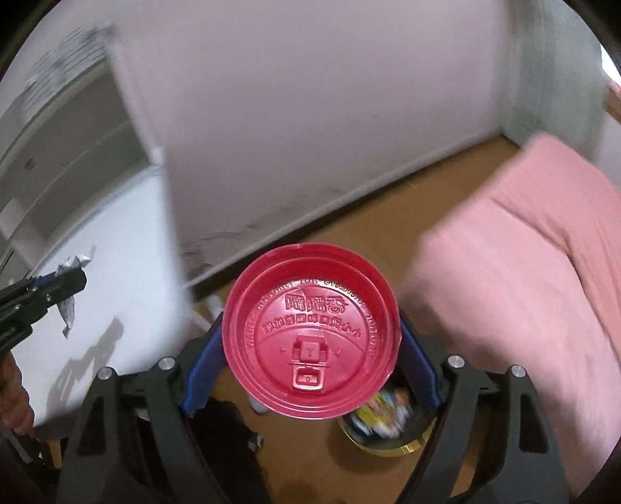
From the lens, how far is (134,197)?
324 mm

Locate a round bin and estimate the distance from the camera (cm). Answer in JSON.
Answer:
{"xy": [382, 427], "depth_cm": 48.7}

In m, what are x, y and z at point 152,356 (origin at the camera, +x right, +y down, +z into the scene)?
(-0.126, 0.080, 0.143)

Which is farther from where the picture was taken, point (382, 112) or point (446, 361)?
point (382, 112)

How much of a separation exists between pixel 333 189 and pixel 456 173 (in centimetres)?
90.5

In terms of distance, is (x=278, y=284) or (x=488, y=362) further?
(x=488, y=362)

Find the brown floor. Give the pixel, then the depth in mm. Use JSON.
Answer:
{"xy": [349, 225], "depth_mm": 1093}

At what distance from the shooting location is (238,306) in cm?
10.6

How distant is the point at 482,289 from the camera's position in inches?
14.17

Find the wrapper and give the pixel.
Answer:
(76, 264)

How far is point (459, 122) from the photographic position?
3.851ft

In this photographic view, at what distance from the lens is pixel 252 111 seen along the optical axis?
61.3cm

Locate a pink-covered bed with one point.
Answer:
[524, 271]

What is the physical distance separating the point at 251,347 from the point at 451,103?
1575 mm

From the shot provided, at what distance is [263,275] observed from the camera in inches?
4.45

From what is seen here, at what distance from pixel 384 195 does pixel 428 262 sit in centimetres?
83.6

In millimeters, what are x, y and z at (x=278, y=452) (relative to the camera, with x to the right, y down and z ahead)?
(-106, 613, 537)

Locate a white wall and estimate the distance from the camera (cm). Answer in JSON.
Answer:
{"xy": [311, 116], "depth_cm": 73.0}

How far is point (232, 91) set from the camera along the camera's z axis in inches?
21.17

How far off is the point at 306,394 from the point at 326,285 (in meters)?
0.053

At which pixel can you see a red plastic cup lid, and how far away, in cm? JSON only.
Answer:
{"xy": [311, 330], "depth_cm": 10.3}

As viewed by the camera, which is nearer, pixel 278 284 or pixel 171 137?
pixel 278 284

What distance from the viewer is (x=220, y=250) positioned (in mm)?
873
